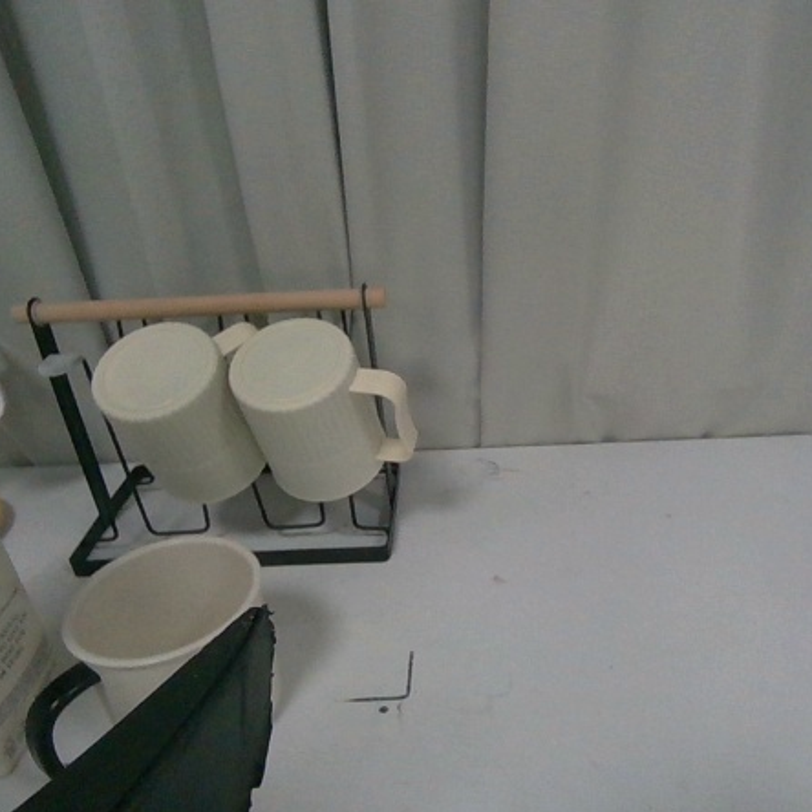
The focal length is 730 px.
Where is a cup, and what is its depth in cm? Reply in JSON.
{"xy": [304, 392], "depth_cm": 41.5}
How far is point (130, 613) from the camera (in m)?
0.39
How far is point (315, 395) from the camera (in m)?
0.41
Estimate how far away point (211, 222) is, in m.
0.51
